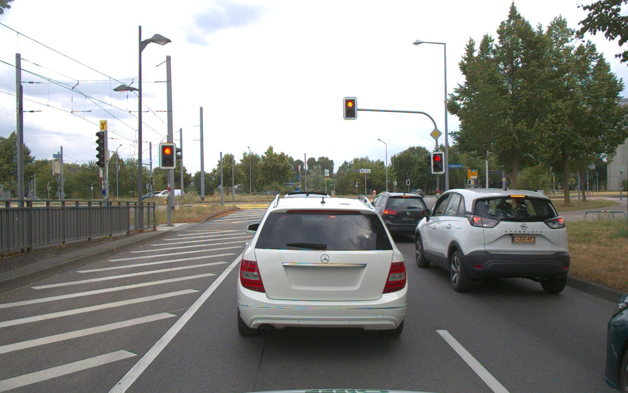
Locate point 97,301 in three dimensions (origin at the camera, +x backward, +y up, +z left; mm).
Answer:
(-7206, -1410, 3023)

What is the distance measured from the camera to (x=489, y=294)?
8.01m

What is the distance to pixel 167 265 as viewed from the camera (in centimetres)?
1057

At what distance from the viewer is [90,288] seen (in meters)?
8.17

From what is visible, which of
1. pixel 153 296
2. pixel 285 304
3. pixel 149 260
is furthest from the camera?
pixel 149 260

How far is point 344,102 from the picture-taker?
2471 cm

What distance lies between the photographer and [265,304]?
4757 mm

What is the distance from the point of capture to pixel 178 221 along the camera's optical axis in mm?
23312

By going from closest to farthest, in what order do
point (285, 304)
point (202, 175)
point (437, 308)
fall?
point (285, 304)
point (437, 308)
point (202, 175)

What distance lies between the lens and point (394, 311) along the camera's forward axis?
15.6 ft

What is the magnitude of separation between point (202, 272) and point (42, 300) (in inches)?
123

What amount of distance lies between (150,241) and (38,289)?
23.4 feet

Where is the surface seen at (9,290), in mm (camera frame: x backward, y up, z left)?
(-7853, -1375, 4601)

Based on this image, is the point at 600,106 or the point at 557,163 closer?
the point at 600,106

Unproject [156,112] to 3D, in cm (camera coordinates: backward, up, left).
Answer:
(-3030, 441, 931)

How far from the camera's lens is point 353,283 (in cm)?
480

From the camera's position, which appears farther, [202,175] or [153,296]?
[202,175]

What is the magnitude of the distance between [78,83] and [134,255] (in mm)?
21189

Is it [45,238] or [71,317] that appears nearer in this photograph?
[71,317]

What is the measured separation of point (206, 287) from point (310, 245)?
407 centimetres

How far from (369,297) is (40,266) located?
23.4 ft

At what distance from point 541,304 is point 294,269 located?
170 inches

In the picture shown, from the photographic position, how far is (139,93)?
679 inches
